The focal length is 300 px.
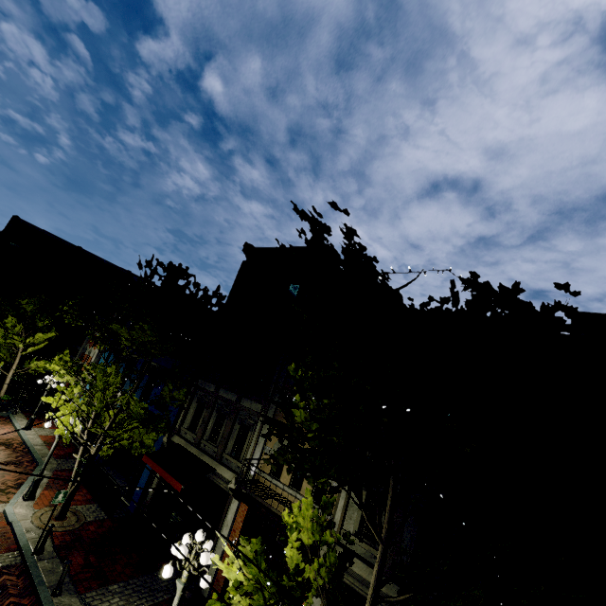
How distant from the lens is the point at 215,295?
16.2 metres

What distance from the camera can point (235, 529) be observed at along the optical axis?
11.2m

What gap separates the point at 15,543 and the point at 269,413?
9404 mm

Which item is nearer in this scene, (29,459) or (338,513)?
(338,513)

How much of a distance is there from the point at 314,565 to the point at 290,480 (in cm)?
454

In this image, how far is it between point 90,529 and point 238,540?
6.20 metres

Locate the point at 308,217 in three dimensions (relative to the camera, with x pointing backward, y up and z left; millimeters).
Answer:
(-3361, 951, -58)

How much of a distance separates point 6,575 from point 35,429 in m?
13.4

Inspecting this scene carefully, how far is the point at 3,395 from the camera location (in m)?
20.7

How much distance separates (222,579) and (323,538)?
6.52 m

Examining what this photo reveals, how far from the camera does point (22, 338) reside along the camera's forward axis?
2008cm

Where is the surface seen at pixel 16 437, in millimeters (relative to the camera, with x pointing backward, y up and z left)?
(-17859, -7953, 16883)

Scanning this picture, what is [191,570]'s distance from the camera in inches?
285

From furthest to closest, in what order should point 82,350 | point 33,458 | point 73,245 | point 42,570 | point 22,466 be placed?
1. point 73,245
2. point 82,350
3. point 33,458
4. point 22,466
5. point 42,570

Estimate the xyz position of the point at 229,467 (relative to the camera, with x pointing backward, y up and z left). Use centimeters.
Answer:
(-1270, -689, 308)

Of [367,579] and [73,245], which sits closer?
[367,579]

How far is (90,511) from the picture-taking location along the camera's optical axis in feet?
43.0

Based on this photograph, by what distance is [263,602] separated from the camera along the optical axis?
4969 millimetres

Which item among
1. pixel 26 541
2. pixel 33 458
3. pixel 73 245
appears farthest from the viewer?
pixel 73 245

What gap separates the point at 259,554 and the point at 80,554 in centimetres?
1029

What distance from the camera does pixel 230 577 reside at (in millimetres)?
5609

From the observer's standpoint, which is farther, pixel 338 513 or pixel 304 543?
pixel 338 513

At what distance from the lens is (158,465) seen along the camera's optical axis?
12430mm
